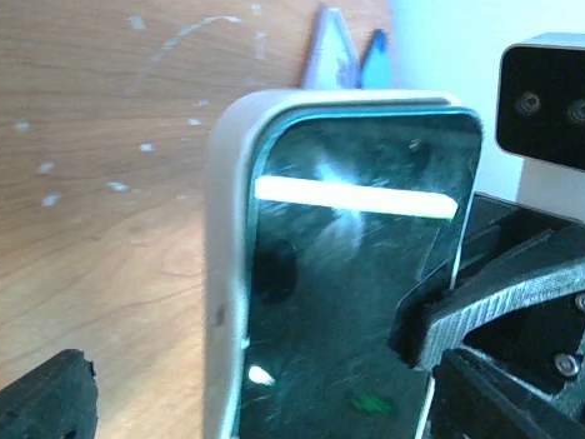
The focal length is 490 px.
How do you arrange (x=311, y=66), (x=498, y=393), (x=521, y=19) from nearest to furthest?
(x=498, y=393) < (x=311, y=66) < (x=521, y=19)

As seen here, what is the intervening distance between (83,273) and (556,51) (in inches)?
7.29

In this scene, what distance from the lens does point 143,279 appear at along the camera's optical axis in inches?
8.34

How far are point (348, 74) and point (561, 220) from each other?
0.334 metres

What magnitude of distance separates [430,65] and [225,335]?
703mm

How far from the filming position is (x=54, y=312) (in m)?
0.169

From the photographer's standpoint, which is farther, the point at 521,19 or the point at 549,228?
the point at 521,19

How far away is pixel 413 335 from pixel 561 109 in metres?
0.101

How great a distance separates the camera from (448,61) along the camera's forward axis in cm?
70.9

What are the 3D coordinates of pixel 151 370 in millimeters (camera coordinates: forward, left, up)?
(216, 63, -67)

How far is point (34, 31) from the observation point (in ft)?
0.532

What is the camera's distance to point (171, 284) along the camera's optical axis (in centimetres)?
23.1

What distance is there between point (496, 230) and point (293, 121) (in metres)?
0.114

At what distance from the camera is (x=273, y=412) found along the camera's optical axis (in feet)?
0.362

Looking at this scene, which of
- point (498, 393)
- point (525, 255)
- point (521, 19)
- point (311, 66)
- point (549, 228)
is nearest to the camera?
point (498, 393)

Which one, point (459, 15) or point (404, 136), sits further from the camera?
point (459, 15)

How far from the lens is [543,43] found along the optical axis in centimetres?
17.0

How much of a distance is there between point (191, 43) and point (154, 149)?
0.067 metres

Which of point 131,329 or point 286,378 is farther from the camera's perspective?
point 131,329

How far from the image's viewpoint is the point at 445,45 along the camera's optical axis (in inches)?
27.82

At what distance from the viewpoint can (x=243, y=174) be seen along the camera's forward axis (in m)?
0.085

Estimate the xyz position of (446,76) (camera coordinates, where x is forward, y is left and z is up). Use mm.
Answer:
(714, -222, 206)

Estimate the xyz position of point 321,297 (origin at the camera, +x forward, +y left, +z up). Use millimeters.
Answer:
(106, -6, -16)
